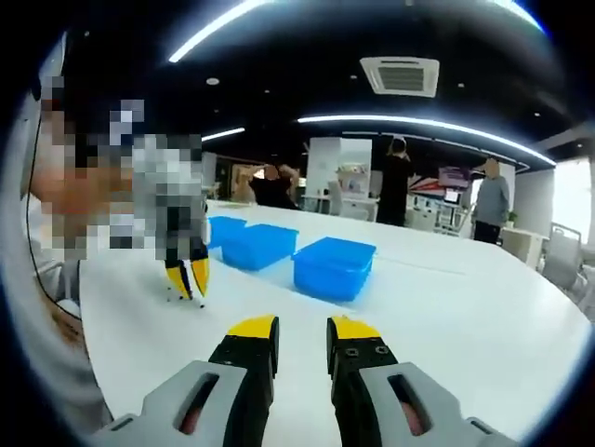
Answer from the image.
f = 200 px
Say the depth of point (289, 310).
Options: 8 centimeters | 26 centimeters | 14 centimeters
Answer: 26 centimeters
Say the depth of point (386, 77).
Options: 379 centimeters | 41 centimeters | 85 centimeters | 180 centimeters
Answer: 180 centimeters
Say the depth of point (441, 130).
Options: 328 centimeters | 191 centimeters
Answer: 328 centimeters
Say the depth of point (319, 200).
Options: 468 centimeters | 750 centimeters
Answer: 468 centimeters
